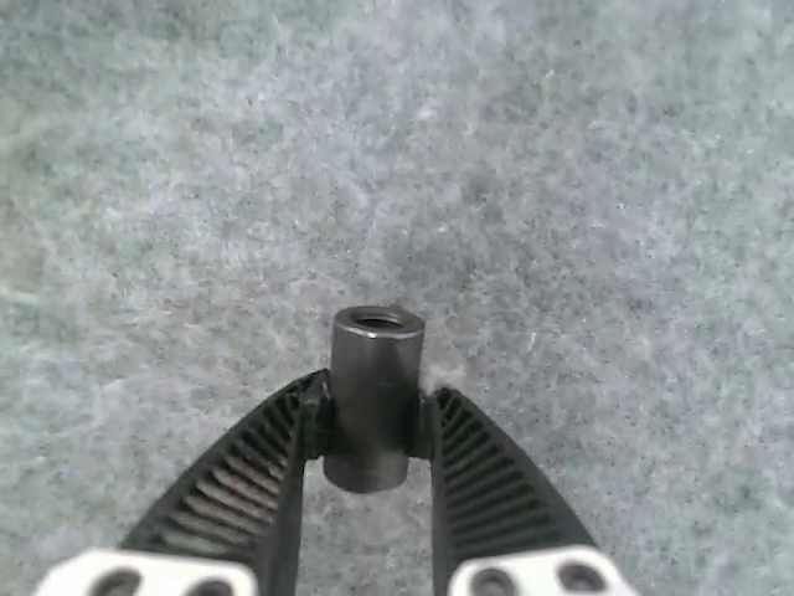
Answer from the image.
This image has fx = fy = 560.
**Width of the black sleeve near (375, 365) greater than 3 cm? (yes/no)**
no

**How long is the black sleeve near (375, 365)?**
4.2 cm

